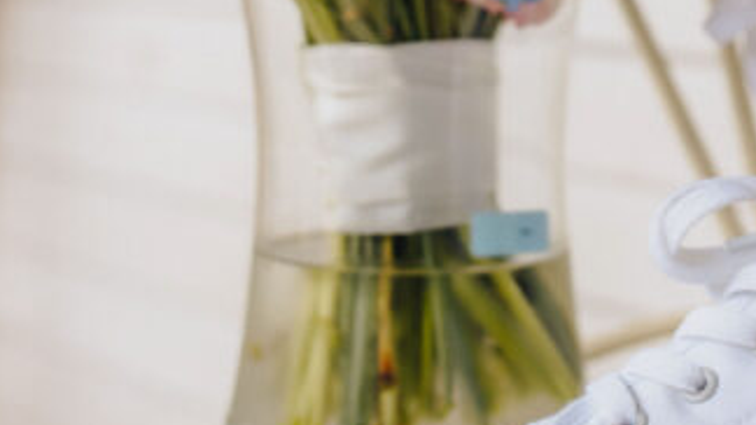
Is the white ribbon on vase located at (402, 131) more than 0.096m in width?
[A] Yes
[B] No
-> [B] No
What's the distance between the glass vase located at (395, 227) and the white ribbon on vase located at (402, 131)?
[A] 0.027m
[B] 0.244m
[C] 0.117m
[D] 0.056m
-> [A] 0.027m
